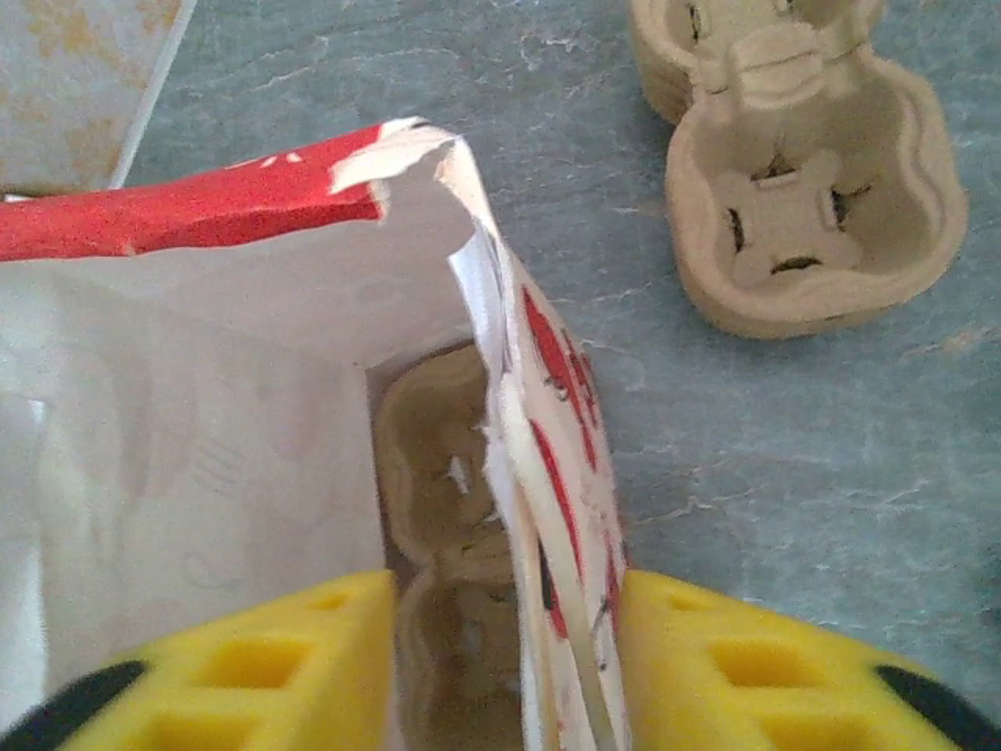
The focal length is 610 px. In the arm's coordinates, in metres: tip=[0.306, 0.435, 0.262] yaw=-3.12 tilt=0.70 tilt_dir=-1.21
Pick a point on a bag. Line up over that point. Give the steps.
Bag: at (235, 360)
Where the gripper would land: (631, 525)
Error right in the picture ≈ -0.125 m
Error up in the picture ≈ 0.062 m
Picture right, in the arm's axes = (cos(yaw), sin(yaw)) = (cos(-3.12), sin(-3.12)) = (-1.000, -0.022)
Picture up, in the arm's axes = (-sin(yaw), cos(yaw)) = (0.022, -1.000)
Move = error right × picture right + error up × picture up = -0.125 × (-1.000, -0.022) + 0.062 × (0.022, -1.000) = (0.126, -0.059) m
Goal = tip + move = (0.306, 0.435) + (0.126, -0.059) = (0.432, 0.376) m
Distance to move = √(0.126² + (-0.059)²) = 0.139 m
Lined up already (within 0.02 m)? 0.139 ≥ 0.02, so no
